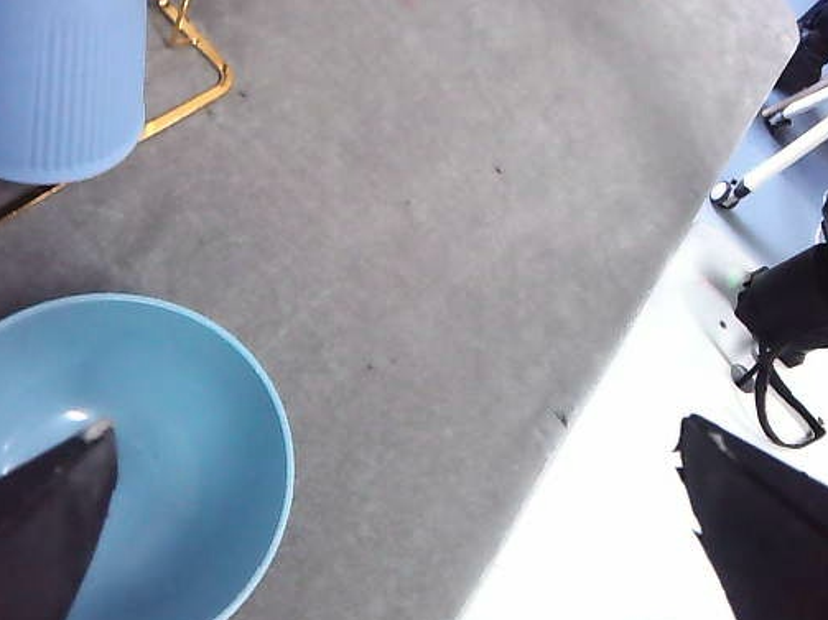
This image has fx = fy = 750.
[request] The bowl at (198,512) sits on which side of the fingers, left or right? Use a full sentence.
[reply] From the hand's current position, the bowl at (198,512) is to the left.
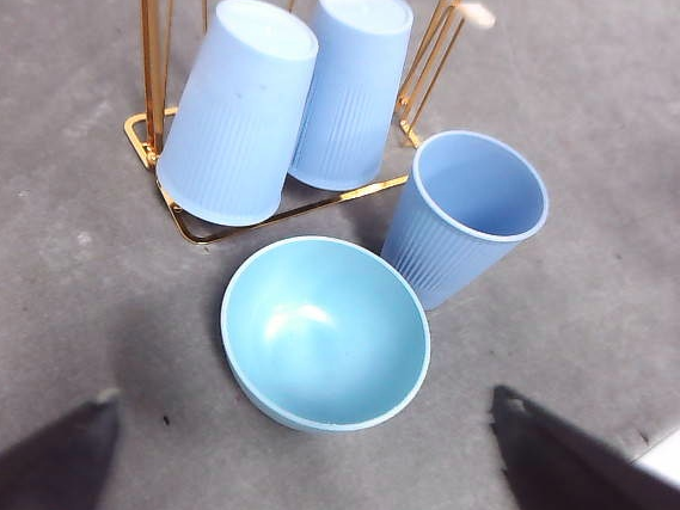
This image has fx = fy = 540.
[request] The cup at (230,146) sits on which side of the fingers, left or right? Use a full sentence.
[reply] From the hand's current position, the cup at (230,146) is to the left.
